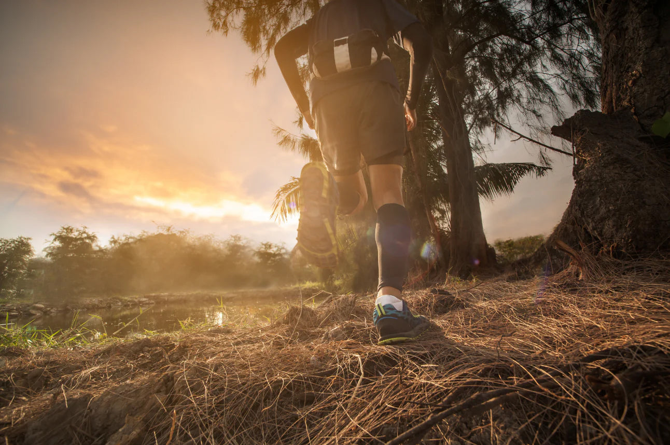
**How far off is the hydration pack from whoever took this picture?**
1.28 m

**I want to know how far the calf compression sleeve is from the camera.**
1.21 m

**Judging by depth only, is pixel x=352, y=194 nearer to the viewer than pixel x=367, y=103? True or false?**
false

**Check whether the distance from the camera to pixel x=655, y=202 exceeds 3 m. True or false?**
false

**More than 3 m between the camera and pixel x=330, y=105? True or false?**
false

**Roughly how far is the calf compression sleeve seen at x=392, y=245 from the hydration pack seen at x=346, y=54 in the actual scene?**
0.73 m

